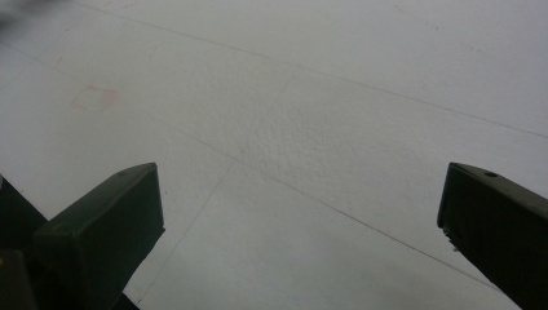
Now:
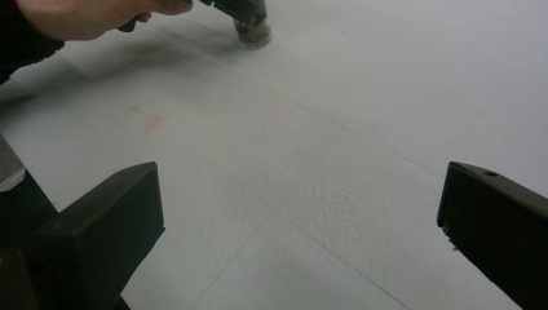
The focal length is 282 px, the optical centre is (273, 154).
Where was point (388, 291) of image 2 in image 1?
[354, 216]
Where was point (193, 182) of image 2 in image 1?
[154, 147]
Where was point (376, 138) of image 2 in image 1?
[334, 71]
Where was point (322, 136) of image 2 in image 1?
[279, 78]
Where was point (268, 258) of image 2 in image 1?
[233, 206]
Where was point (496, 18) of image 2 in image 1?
out of view
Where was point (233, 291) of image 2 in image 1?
[202, 242]
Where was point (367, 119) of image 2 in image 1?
[323, 53]
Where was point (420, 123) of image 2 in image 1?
[378, 47]
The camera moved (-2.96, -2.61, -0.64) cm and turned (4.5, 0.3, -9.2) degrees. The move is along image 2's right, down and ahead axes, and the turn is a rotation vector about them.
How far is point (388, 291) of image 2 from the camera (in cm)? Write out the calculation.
In image 1: (354, 216)
Lens distortion: small
Without the rotation = (354, 216) rotated by (-4.5, -0.3, 9.2) degrees = (341, 252)
Parallax in x = 341 - 388 = -47 px
Pixels from centre = 341 - 273 = 68 px
Depth = (focal length * move right - pixels from centre * move ahead) / parallax = (282 * (-2.96) - 68 * (-0.64)) / (-47) = (-834.72 - (-43.52)) / (-47) = -791.2 / (-47) = 16.8 cm
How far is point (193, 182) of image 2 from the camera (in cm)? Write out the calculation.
In image 1: (154, 147)
Lens distortion: small
Without the rotation = (154, 147) rotated by (-4.5, -0.3, 9.2) degrees = (153, 150)
Parallax in x = 153 - 193 = -40 px
Pixels from centre = 153 - 273 = -120 px
Depth = (focal length * move right - pixels from centre * move ahead) / parallax = (282 * (-2.96) - (-120) * (-0.64)) / (-40) = (-834.72 - 76.8) / (-40) = -911.52 / (-40) = 22.8 cm
